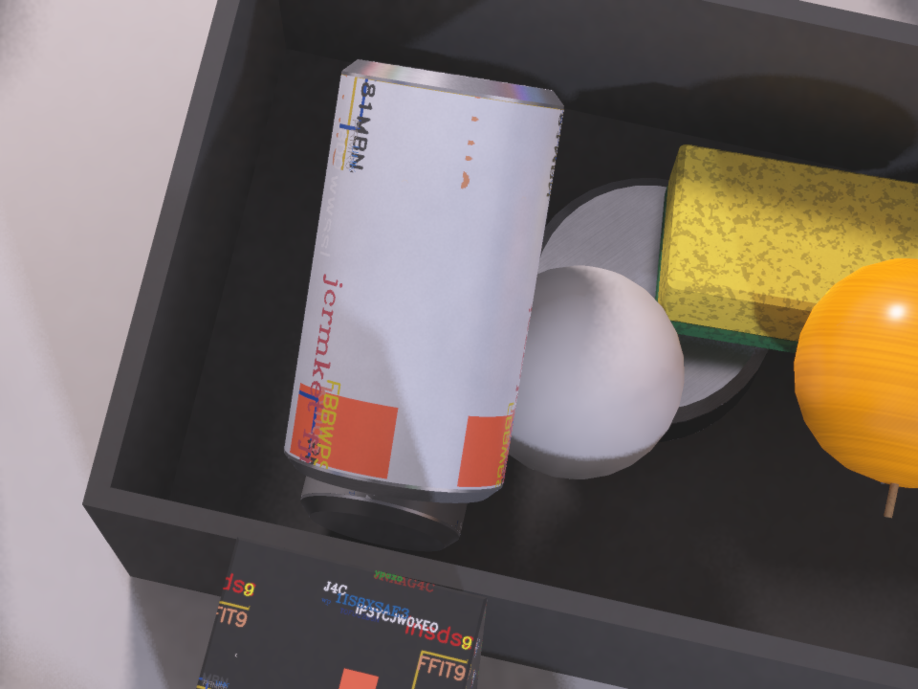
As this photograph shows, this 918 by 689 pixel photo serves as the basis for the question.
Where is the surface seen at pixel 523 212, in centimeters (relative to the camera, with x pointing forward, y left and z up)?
(73.7, -1.9, 3.8)

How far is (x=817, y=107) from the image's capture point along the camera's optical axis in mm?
846

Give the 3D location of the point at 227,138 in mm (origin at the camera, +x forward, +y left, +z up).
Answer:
(816, 74, 66)

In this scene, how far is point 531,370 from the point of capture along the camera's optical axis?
0.775 metres

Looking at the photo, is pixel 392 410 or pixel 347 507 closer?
pixel 392 410

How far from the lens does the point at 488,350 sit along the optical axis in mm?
737

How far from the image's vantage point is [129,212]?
890mm

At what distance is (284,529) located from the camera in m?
0.740

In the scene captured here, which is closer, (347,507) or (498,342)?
(498,342)

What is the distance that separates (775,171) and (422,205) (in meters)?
0.154

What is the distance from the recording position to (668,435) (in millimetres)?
855

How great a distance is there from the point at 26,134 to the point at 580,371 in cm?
24.1

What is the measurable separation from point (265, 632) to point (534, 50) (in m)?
0.275

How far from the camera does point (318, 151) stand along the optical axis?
2.932ft

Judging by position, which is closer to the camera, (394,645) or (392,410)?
(394,645)

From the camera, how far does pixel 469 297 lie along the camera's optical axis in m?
0.731

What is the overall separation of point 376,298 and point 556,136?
72 millimetres
